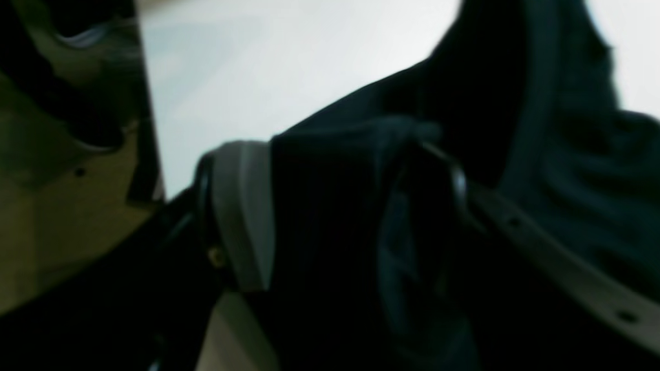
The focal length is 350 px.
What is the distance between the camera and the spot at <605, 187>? 195 mm.
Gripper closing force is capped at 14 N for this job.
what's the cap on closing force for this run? The closing force is capped at 14 N.
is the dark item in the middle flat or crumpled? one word Crumpled
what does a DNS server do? Turns domain names into IP addresses
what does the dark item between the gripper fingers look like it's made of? It looks like soft fabric.
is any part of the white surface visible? Yes, some of it
